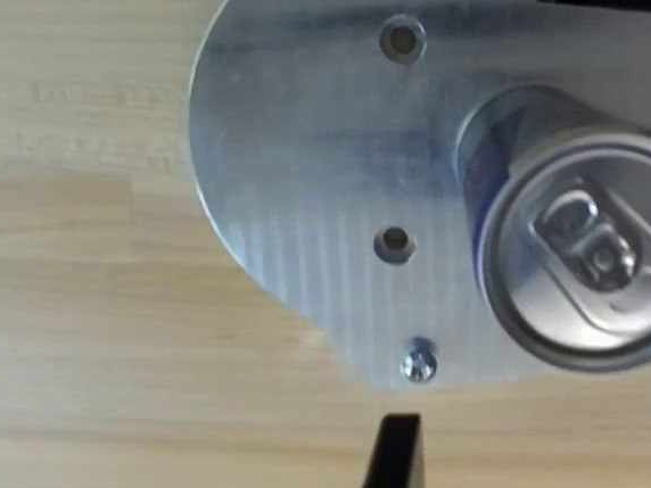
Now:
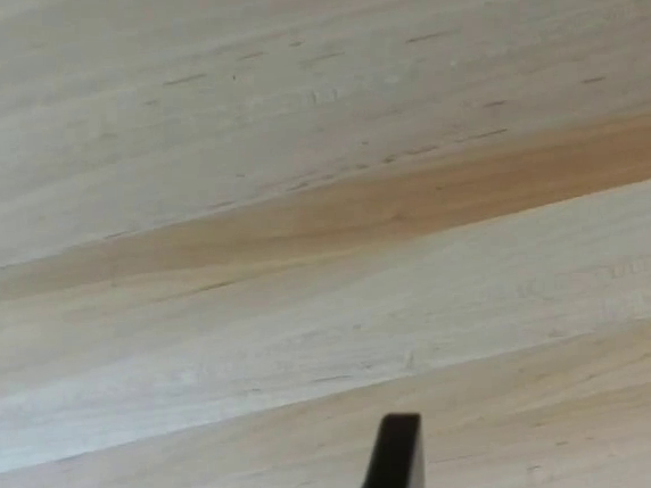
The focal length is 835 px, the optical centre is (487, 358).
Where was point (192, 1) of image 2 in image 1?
out of view
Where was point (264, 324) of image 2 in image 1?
out of view
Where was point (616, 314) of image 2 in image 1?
[34, 152]
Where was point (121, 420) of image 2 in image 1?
out of view
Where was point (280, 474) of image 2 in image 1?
out of view
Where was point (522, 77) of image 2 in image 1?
out of view
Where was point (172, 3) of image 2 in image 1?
out of view
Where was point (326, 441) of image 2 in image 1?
out of view
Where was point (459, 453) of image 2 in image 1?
out of view
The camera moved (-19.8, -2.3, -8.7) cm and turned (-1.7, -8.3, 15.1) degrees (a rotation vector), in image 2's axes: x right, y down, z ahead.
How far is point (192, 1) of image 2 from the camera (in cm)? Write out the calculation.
Match in image 1: out of view, so can't triangulate
Depth by eye ≈ 35.3 cm
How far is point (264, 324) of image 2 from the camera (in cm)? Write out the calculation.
Match in image 1: out of view, so can't triangulate
Depth by eye ≈ 40.7 cm
